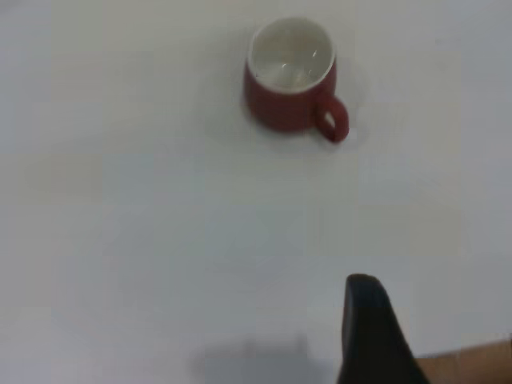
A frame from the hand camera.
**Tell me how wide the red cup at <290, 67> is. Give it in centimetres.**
9.0

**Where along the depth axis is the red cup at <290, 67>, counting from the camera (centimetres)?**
49.7

